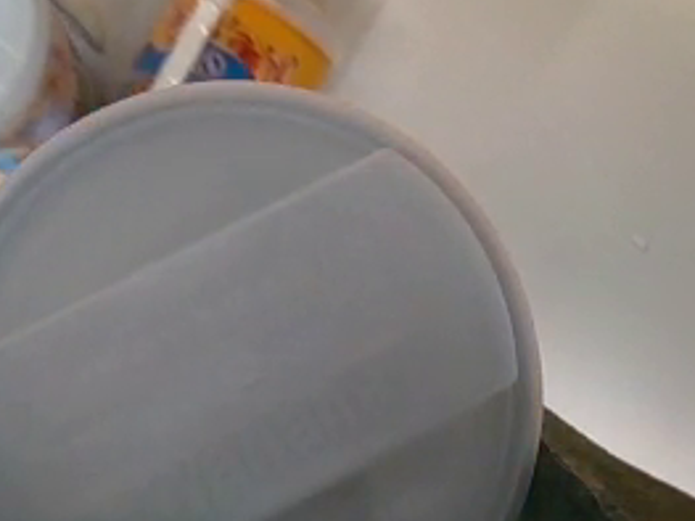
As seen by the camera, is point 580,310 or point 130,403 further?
point 580,310

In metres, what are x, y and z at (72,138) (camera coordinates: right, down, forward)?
(-0.031, -0.014, 0.113)

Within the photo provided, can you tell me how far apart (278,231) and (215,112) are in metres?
0.02

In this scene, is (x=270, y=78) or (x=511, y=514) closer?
(x=511, y=514)

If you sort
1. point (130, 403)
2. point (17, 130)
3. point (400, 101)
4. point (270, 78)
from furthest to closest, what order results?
point (400, 101), point (270, 78), point (17, 130), point (130, 403)

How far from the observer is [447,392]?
4.41 inches

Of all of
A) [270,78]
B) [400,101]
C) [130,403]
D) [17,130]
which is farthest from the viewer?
[400,101]

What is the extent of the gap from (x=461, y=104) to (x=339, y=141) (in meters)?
0.31

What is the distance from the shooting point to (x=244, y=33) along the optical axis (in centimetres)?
34.7

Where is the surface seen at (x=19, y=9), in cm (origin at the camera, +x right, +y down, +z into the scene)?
(-8.6, -6.6, 26.3)

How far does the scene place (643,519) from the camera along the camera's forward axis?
94 millimetres

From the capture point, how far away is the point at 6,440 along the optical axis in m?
0.10

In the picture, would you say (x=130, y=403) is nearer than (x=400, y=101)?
Yes

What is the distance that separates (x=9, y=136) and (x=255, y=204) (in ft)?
0.59

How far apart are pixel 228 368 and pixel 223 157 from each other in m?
0.02

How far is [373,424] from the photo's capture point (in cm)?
11.1

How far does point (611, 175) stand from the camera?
1.401 feet

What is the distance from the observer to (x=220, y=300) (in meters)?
0.11

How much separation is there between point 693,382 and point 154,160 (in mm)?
356

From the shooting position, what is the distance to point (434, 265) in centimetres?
11.4

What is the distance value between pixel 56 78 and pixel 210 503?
20.1cm

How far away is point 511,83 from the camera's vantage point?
0.42 metres

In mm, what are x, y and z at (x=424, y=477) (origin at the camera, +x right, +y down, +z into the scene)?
(8, 23, 111)
